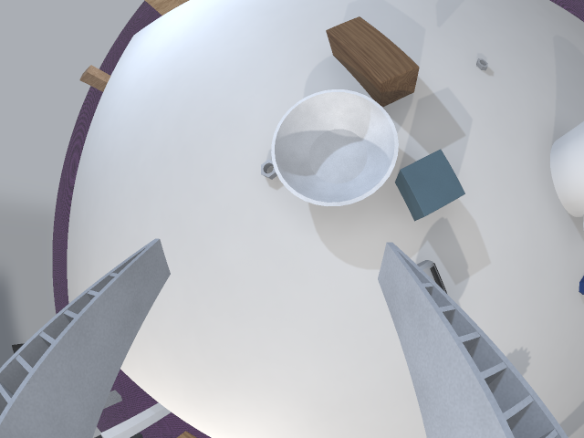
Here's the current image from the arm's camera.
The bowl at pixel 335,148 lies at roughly 20 cm from the camera.
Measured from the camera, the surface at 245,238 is 22 cm away.
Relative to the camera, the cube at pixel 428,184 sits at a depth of 14 cm.
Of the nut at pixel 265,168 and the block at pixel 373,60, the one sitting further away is the nut.
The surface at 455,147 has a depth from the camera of 16 cm.
